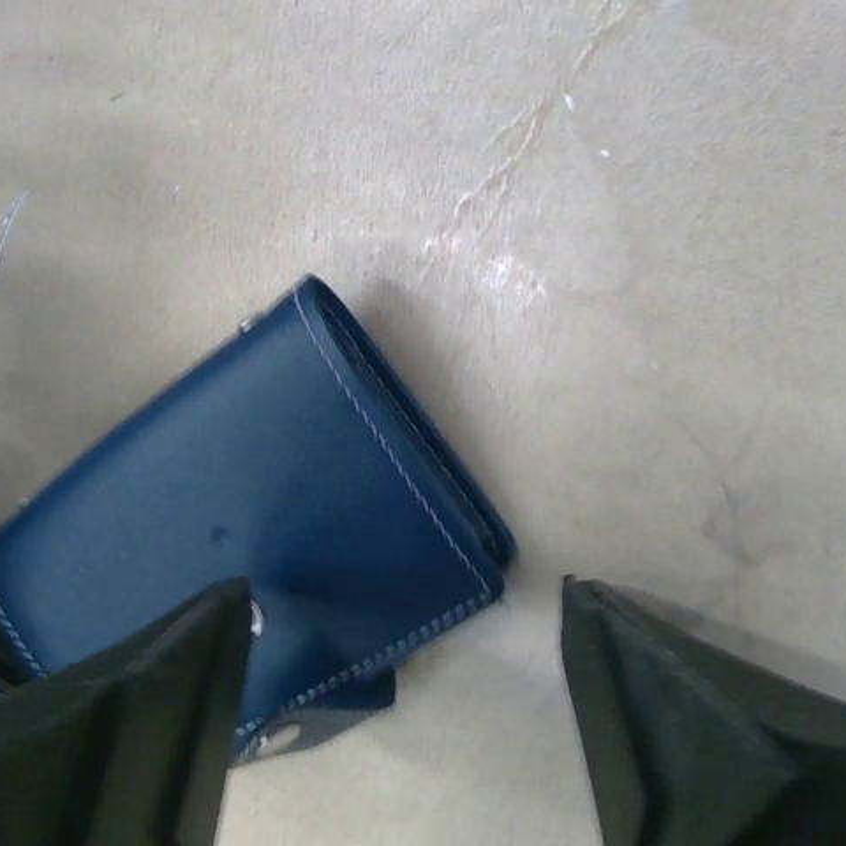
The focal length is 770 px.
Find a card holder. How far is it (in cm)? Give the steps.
Location: (281, 476)
Endpoints: (131, 416), (366, 712)
Apparent size = √((366 − 131)² + (712 − 416)²) = 378 px
Real size ≈ 8.1 cm
Distance from the camera = focal length × real size ÷ apparent size = 770 × 8.1 ÷ 378 = 16.5 cm
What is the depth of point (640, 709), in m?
0.101
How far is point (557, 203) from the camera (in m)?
0.147
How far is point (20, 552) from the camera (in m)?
0.169
